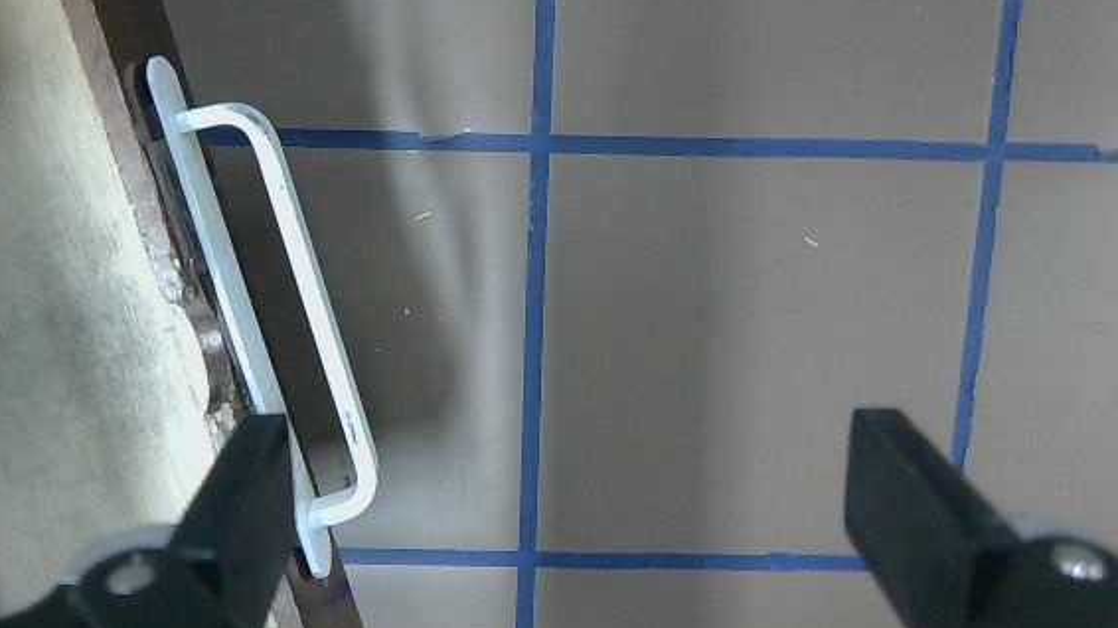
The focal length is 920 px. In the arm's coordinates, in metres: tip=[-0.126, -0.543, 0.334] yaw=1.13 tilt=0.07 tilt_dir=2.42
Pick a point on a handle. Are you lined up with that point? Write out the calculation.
Handle: pixel (180, 123)
Going straight down, the gripper lands at: (526, 193)
Gap right in the picture ≈ -0.123 m
Gap up in the picture ≈ 0.046 m
Picture right, in the arm's axes = (cos(yaw), sin(yaw)) = (cos(1.13), sin(1.13)) = (0.427, 0.904)
Picture up, in the arm's axes = (-sin(yaw), cos(yaw)) = (-0.904, 0.427)
Move = gap right × picture right + gap up × picture up = -0.123 × (0.427, 0.904) + 0.046 × (-0.904, 0.427) = (-0.094, -0.092) m
Target = tip + move = (-0.126, -0.543) + (-0.094, -0.092) = (-0.220, -0.635) m
Length of the move = √((-0.094)² + (-0.092)²) = 0.132 m
Lined up (within 0.02 m)? 0.132 ≥ 0.02, so no
